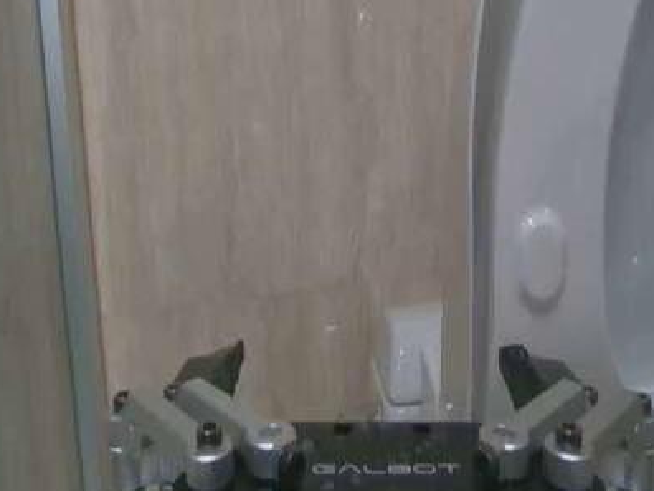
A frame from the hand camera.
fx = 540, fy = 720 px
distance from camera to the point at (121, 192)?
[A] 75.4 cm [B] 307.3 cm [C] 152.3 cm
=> A
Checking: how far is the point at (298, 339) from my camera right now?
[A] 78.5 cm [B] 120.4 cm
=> A
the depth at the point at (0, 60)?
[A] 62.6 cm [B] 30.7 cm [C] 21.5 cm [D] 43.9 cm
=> A
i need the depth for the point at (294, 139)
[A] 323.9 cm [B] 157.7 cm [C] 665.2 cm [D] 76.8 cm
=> D
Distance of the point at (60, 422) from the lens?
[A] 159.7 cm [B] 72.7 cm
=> B
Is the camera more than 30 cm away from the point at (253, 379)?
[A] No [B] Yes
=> B
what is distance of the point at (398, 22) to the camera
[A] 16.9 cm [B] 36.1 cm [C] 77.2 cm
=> C
